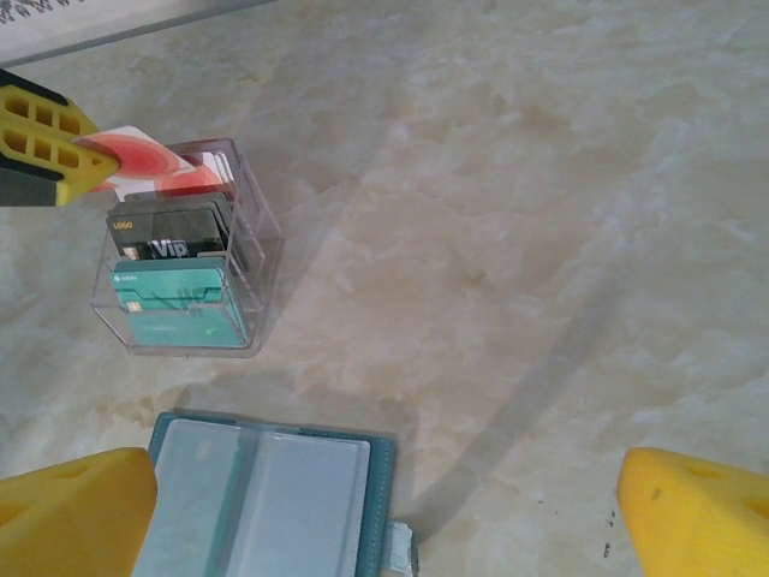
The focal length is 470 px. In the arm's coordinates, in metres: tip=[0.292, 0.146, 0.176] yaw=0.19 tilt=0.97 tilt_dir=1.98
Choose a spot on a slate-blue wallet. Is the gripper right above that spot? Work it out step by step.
Slate-blue wallet: at (302, 506)
Going straight down, the gripper lands at: (484, 514)
Error right in the image ~ -0.095 m
Error up in the image ~ 0.005 m
Image right, in the arm's axes = (cos(yaw), sin(yaw)) = (cos(0.19), sin(0.19)) = (0.982, 0.189)
Image up, in the arm's axes = (-sin(yaw), cos(yaw)) = (-0.189, 0.982)
Move = error right * image right + error up * image up = -0.095 * (0.982, 0.189) + 0.005 * (-0.189, 0.982) = (-0.094, -0.013) m
Goal = tip + move = (0.292, 0.146) + (-0.094, -0.013) = (0.198, 0.133) m
Distance to move = sqrt((-0.094)**2 + (-0.013)**2) = 0.095 m
Lined up (within 0.02 m)? 0.095 >= 0.02, so no
